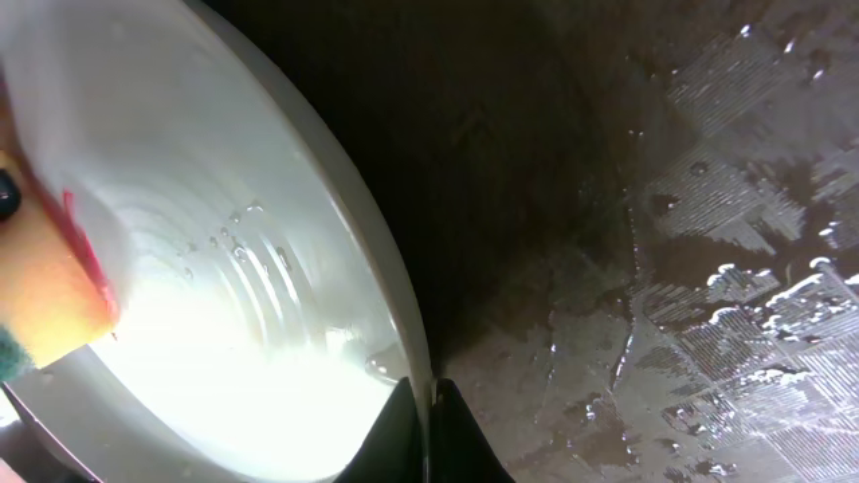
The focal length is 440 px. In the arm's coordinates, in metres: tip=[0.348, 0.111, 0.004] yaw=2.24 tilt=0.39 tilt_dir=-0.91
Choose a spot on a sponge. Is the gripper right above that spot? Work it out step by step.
Sponge: pixel (55, 309)
Spot straight below the gripper: (442, 367)
Gap right in the picture ≈ -0.132 m
Gap up in the picture ≈ -0.009 m (measured in the arm's xy plane; from this camera angle, the point appears above the landing spot)
Picture right, in the arm's axes = (cos(yaw), sin(yaw)) = (cos(2.24), sin(2.24)) = (-0.620, 0.784)
Picture up, in the arm's axes = (-sin(yaw), cos(yaw)) = (-0.784, -0.620)
Move = gap right · picture right + gap up · picture up = -0.132 · (-0.620, 0.784) + (-0.009) · (-0.784, -0.620) = (0.089, -0.098) m
New position = tip + move = (0.348, 0.111) + (0.089, -0.098) = (0.437, 0.013) m
Distance to move = √(0.089² + (-0.098)²) = 0.132 m
Lined up (within 0.02 m)? 0.132 ≥ 0.02, so no
